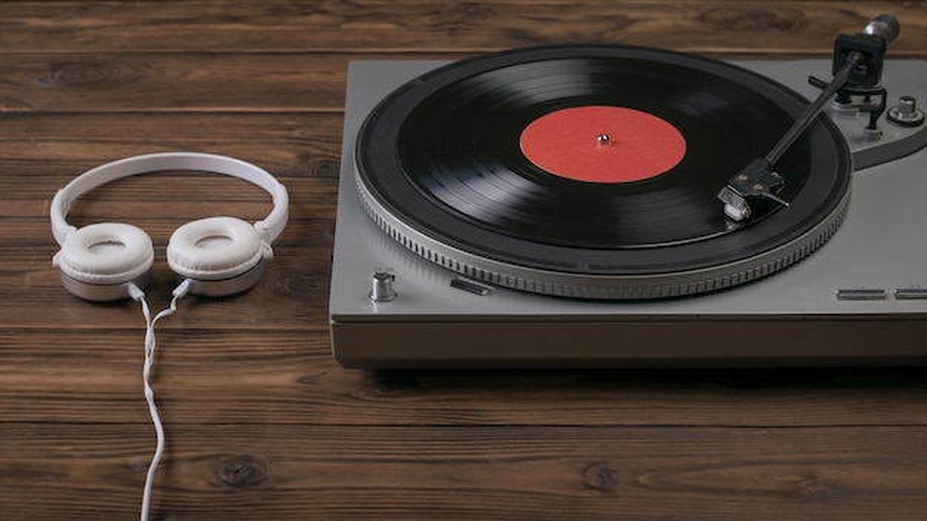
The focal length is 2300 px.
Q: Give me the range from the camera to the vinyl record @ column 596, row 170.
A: approx. 4.5 feet
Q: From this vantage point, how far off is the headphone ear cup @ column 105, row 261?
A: approx. 4.5 feet
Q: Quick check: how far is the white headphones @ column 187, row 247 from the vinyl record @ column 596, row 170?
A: approx. 0.8 feet
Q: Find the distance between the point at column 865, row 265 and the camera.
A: approx. 4.3 feet
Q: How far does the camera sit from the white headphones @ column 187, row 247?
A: approx. 4.5 feet
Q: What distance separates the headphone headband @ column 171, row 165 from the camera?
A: approx. 5.0 feet
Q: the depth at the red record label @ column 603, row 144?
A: approx. 4.6 feet
